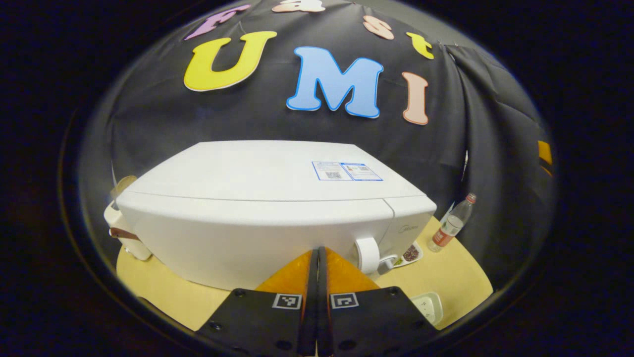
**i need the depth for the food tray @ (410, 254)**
354 millimetres.

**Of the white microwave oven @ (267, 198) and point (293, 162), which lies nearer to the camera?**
The white microwave oven @ (267, 198).

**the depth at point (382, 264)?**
196 millimetres.

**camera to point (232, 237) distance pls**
115 millimetres.

